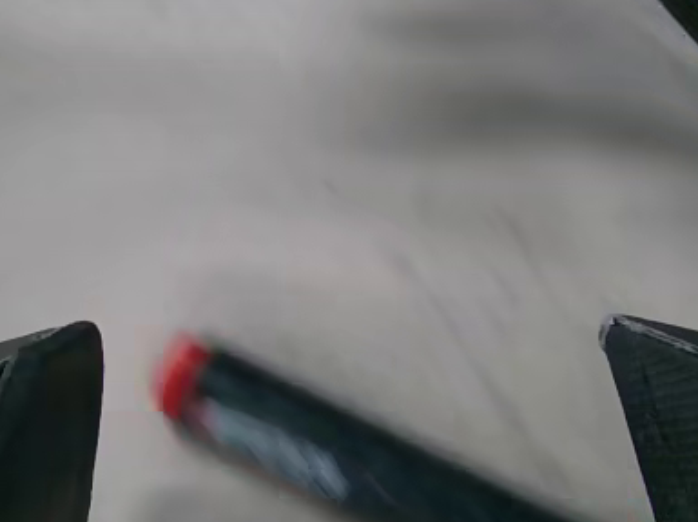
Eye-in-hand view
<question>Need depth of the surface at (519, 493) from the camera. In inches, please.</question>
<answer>around 5.5 in</answer>
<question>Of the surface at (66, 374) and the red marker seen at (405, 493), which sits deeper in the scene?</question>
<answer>the red marker seen at (405, 493)</answer>
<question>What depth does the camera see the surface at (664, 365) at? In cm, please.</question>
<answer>around 9.0 cm</answer>
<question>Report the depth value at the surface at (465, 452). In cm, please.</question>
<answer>around 14.2 cm</answer>
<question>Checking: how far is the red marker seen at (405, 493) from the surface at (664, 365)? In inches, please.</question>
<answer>around 2.1 in</answer>
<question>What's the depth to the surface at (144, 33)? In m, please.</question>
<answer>around 0.183 m</answer>
